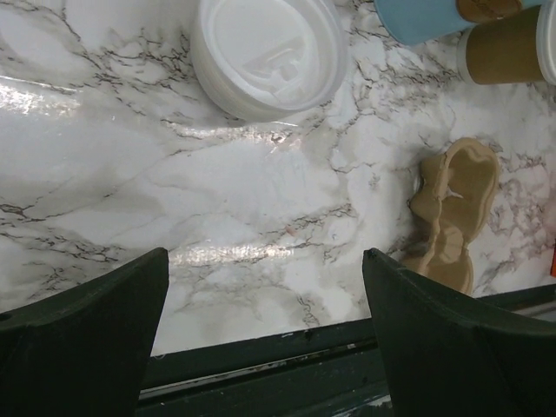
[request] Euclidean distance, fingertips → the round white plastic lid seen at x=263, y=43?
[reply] About 13.2 cm from the round white plastic lid seen at x=263, y=43.
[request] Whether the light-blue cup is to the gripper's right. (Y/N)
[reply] Y
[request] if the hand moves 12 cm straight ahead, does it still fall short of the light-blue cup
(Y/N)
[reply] Y
